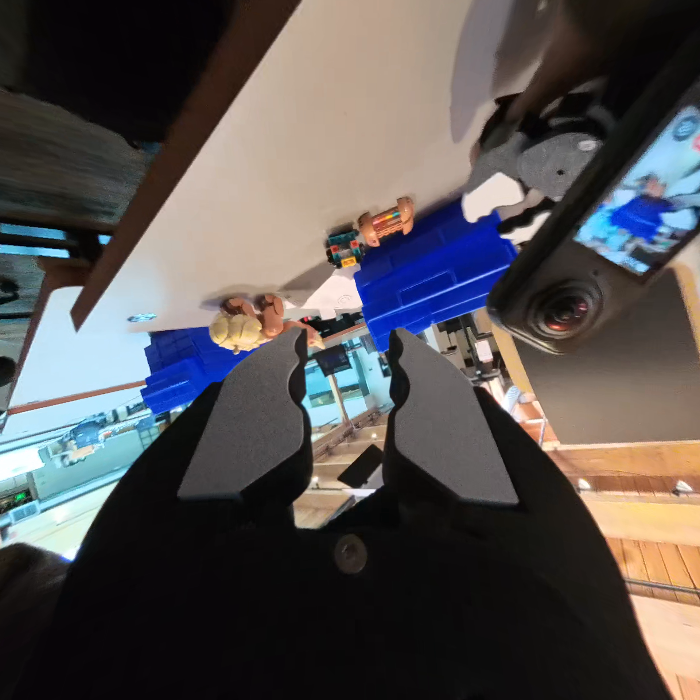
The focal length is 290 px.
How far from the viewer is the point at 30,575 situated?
17.1 cm

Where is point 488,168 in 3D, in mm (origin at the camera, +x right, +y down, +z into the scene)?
(82, -108, 175)

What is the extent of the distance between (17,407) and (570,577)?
1.78m

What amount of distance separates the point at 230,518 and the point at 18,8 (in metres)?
0.33

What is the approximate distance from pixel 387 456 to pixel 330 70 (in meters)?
0.20

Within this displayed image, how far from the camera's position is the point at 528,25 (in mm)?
168

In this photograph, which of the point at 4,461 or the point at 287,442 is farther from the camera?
the point at 4,461

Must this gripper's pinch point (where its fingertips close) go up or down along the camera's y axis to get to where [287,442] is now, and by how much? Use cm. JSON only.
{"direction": "down", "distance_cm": 3.2}

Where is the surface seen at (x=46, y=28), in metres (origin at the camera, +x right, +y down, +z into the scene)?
(-0.198, -0.209, 0.191)

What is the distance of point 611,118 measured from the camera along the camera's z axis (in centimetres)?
11.2

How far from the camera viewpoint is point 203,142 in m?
0.18

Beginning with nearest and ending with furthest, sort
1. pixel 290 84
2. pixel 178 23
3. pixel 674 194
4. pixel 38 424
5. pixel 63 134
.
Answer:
1. pixel 674 194
2. pixel 290 84
3. pixel 178 23
4. pixel 63 134
5. pixel 38 424

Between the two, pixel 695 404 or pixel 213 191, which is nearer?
pixel 213 191

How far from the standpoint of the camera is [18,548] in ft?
0.64

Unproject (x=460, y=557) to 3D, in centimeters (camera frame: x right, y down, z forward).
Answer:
(1.9, 3.5, 5.0)

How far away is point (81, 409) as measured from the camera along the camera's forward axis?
63.80 inches

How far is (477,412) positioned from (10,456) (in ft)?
21.94

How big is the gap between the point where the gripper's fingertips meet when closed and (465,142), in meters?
0.23

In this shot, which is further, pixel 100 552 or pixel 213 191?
pixel 213 191

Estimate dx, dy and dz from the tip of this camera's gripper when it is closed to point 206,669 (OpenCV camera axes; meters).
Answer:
(-0.018, 0.050, -0.106)

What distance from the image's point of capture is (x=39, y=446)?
180.28 inches

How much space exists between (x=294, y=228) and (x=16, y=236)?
1.79 meters

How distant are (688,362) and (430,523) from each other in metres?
0.83

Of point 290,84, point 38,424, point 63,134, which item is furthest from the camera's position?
point 38,424

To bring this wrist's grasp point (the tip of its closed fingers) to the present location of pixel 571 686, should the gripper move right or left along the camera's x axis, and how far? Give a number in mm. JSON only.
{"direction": "right", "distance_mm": 29}

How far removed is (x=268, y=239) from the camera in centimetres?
31.7

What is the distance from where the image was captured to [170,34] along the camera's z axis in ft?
0.71
